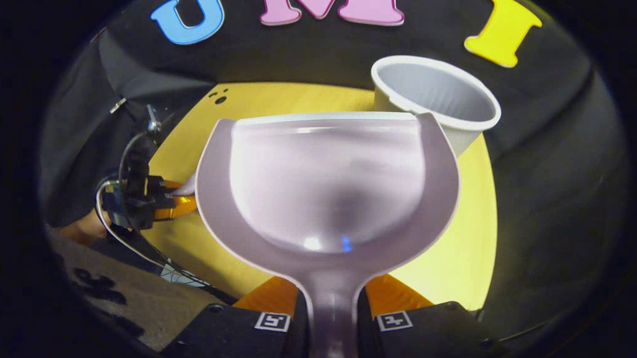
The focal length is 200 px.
point (374,217) camera distance = 15.3 centimeters
farther-by the pale dustpan @ (327,191) vs point (421,308) = 10.1 centimeters
the garbage bin @ (436,98) depth from viewpoint = 36.4 centimeters
farther object (point (206,95) | point (239,278)) = point (206,95)
